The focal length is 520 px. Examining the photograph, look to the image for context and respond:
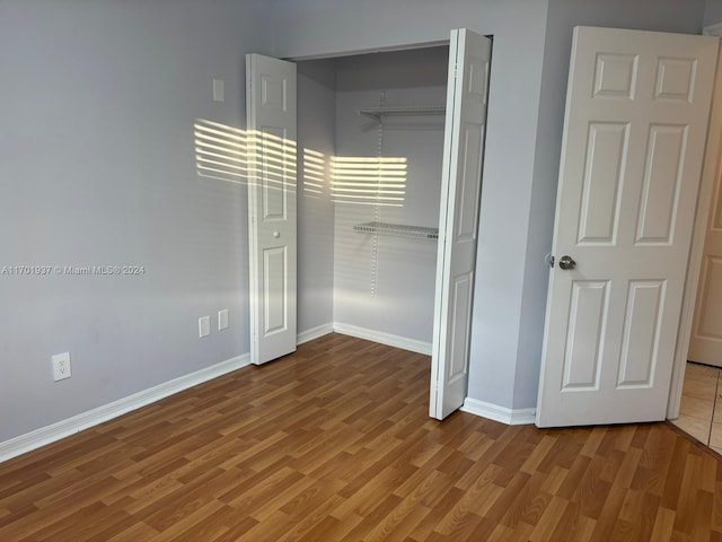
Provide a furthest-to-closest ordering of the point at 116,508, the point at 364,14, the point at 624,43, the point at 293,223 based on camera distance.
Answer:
the point at 293,223
the point at 364,14
the point at 624,43
the point at 116,508

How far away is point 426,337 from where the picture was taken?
394 centimetres

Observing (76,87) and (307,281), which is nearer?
(76,87)

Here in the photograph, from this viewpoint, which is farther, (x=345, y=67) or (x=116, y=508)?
(x=345, y=67)

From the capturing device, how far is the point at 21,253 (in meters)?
2.35

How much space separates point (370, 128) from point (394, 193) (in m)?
0.54

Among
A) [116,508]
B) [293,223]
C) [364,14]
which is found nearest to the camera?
[116,508]

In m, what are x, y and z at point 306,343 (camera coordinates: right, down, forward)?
(-0.44, 0.58, 4.11)

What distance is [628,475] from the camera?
95.5 inches

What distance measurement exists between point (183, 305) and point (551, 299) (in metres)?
2.12

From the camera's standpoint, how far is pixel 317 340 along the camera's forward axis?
420cm

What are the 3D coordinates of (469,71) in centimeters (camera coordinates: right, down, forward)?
(54, -99, 256)

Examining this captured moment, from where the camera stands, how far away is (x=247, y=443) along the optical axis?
2.62 meters

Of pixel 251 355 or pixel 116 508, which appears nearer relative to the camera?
pixel 116 508

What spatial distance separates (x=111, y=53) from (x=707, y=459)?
3.60 metres

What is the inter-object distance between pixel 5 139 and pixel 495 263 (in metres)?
2.41

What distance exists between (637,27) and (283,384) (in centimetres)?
282

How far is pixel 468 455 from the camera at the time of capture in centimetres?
258

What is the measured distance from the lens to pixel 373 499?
7.23 ft

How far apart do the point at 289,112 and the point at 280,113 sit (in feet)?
0.30

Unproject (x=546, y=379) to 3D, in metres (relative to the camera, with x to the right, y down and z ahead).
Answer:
(1.00, 0.59, 2.78)

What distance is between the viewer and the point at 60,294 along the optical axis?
2512mm

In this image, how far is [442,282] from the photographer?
2.75 m
